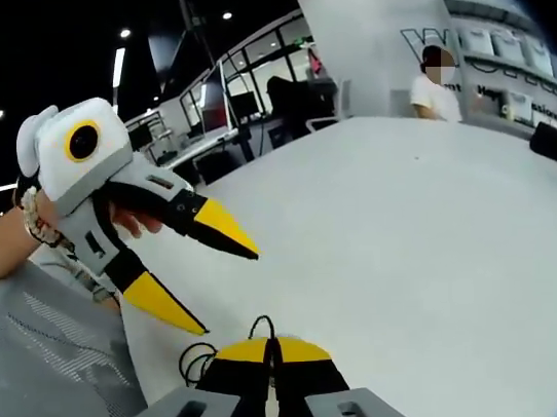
* **the point at column 121, row 138 depth from viewpoint:** 4.8 inches.
* **depth of the point at column 158, row 238:** 15.3 inches.
* **the point at column 160, row 307 z-depth:** 3.7 inches.
* **extra depth of the point at column 184, row 119 over the point at column 355, row 245:** 143.0 inches.
